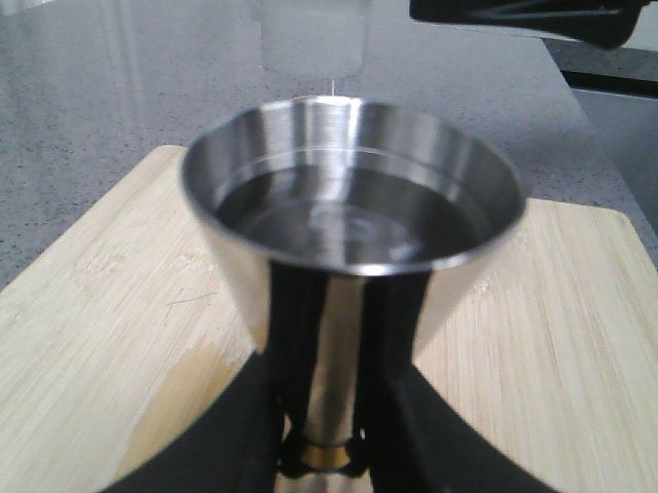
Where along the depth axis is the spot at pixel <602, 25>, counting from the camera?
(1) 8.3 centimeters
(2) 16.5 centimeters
(2) 16.5 centimeters
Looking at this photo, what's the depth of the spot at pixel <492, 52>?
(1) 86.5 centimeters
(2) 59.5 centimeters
(2) 59.5 centimeters
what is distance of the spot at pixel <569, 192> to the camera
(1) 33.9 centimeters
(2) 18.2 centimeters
(1) 33.9 centimeters
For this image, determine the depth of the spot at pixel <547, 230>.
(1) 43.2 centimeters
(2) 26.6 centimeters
(2) 26.6 centimeters
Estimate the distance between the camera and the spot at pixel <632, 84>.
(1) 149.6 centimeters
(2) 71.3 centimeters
(2) 71.3 centimeters
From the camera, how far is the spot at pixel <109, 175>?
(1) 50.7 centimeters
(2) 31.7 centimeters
(2) 31.7 centimeters
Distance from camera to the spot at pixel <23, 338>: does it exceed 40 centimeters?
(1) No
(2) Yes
(1) No
